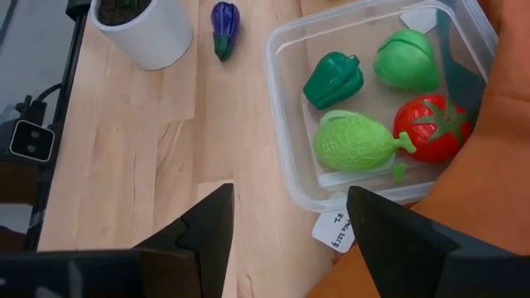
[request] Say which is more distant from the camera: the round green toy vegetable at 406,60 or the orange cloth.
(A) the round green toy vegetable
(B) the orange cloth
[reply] A
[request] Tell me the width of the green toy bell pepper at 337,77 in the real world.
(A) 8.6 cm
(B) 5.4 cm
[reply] B
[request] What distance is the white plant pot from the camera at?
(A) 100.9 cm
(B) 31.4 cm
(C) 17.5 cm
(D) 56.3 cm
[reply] B
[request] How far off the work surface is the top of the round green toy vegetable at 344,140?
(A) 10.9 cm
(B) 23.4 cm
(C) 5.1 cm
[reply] C
